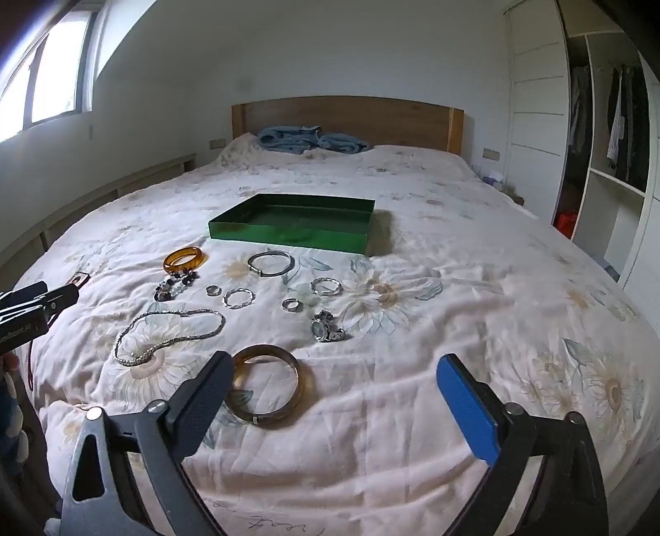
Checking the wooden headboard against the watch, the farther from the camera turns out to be the wooden headboard.
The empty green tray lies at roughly 0.416 m from the camera.
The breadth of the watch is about 0.029 m.
